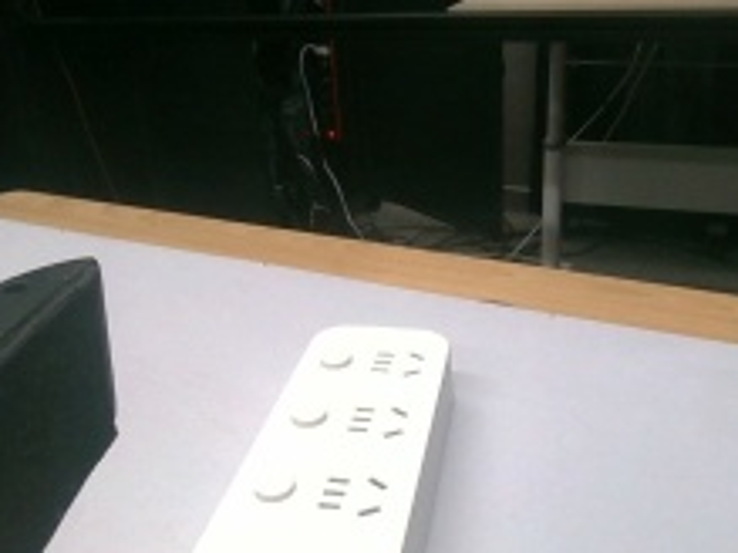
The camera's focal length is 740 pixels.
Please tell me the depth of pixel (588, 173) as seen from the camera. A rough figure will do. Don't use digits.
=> six feet
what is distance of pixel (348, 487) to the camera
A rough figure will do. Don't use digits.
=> one foot
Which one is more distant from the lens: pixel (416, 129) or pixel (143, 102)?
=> pixel (416, 129)
